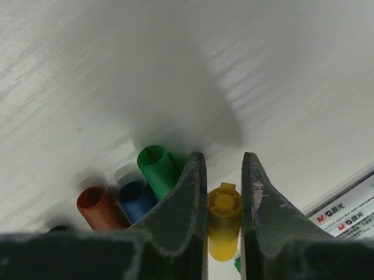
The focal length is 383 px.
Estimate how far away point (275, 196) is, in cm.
9.8
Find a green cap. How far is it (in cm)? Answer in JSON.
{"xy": [158, 166], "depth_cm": 13.2}
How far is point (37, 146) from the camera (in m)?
0.123
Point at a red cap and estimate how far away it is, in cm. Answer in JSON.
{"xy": [96, 208], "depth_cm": 13.6}
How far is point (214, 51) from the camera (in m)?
0.123
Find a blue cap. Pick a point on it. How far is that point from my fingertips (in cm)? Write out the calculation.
Where the fingertips would meet: at (227, 159), depth ≈ 14.9 cm
Blue cap: at (134, 200), depth ≈ 13.9 cm
Ahead = object depth − fingertip depth = 13.9 − 14.9 = -1.0 cm
Right of the fingertips ≈ -3.4 cm
Down from the fingertips ≈ 1.4 cm
Distance = √(ahead² + right² + down²) = √((-1.0)² + (-3.4)² + 1.4²) = 3.8 cm
